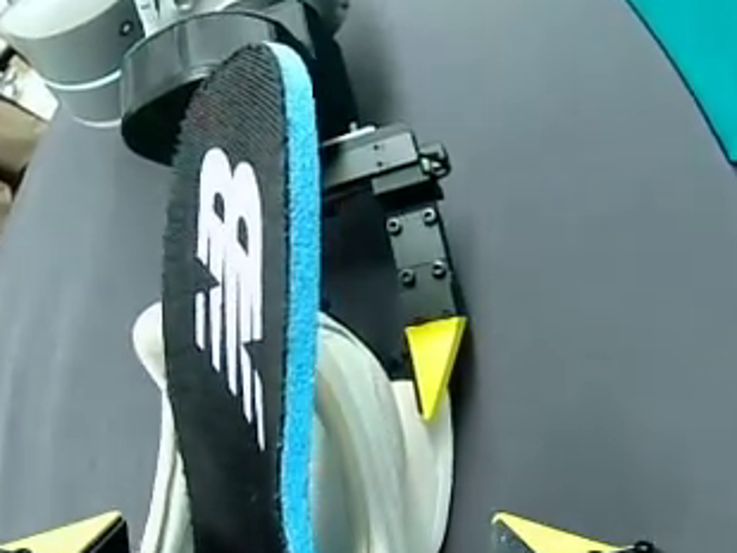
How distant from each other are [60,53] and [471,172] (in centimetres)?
25.4

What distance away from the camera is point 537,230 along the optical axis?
226 mm

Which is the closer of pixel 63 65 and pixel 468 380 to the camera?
pixel 468 380

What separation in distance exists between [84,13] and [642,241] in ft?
1.033

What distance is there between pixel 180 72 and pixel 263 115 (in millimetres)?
71

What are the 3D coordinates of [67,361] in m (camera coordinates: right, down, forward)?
(-0.220, 0.058, 0.317)

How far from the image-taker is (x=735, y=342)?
0.168m

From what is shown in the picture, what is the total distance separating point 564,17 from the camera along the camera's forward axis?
0.930ft

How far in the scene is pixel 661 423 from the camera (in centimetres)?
16.7

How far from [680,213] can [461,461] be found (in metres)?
0.152

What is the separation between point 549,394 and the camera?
0.190 m

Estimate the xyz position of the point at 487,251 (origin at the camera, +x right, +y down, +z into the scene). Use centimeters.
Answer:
(5.6, -1.2, 23.1)

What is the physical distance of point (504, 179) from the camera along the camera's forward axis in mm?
245

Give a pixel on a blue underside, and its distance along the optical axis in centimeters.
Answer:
[301, 327], 8.5 centimeters

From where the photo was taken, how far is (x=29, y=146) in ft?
3.582

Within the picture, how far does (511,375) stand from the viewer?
0.656 feet

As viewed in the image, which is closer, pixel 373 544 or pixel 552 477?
pixel 373 544

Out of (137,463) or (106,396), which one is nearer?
(137,463)
